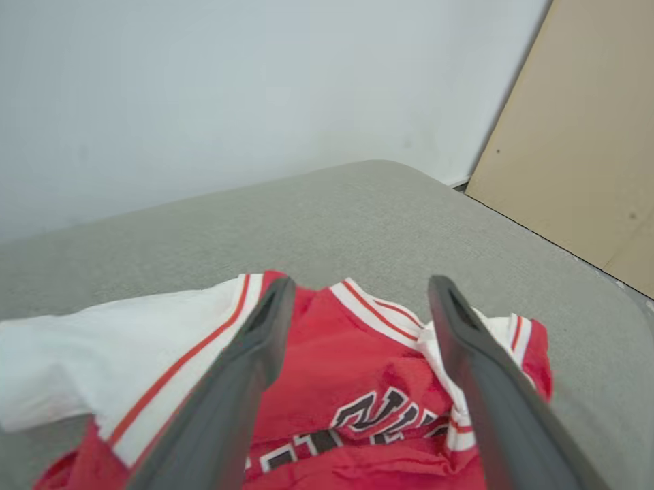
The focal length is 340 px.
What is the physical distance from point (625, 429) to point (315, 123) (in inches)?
23.43

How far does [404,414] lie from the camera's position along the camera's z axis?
0.19 m

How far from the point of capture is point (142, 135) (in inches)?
17.34

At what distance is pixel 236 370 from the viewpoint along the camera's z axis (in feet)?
0.24

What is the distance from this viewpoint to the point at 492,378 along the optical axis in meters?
0.07

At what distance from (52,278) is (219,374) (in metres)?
0.29

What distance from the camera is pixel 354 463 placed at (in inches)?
7.06

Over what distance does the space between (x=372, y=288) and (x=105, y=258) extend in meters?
0.24

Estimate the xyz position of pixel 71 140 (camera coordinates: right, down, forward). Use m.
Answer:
(-0.291, -0.119, 0.392)

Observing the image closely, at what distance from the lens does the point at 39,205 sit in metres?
0.40

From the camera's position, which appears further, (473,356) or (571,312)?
(571,312)

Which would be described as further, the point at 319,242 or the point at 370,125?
the point at 370,125

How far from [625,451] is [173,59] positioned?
1.962ft

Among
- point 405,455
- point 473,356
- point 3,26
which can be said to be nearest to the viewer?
point 473,356

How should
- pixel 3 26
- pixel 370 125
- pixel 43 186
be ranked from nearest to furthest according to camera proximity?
pixel 3 26, pixel 43 186, pixel 370 125

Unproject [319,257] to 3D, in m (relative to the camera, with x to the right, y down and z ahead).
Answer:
(-0.008, 0.013, 0.350)

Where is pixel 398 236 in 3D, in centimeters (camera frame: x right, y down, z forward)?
(8.8, -1.0, 41.5)

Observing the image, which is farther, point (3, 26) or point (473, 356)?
point (3, 26)

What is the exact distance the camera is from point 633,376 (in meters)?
0.30

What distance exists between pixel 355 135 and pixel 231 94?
1.001ft

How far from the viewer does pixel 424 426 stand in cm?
19.6

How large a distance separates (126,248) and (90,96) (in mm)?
197

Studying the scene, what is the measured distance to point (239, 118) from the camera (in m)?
0.52
